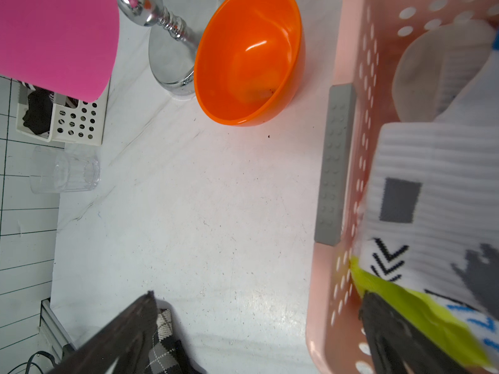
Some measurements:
- Moving the pink basket located at (374, 21) which way, right or left, would make it more off-centre in the picture?
Options: left | right
- right
- To move the pink basket located at (374, 21) farther from the frame's centre, would a right or left pan of the camera help?
Options: right | left
- left
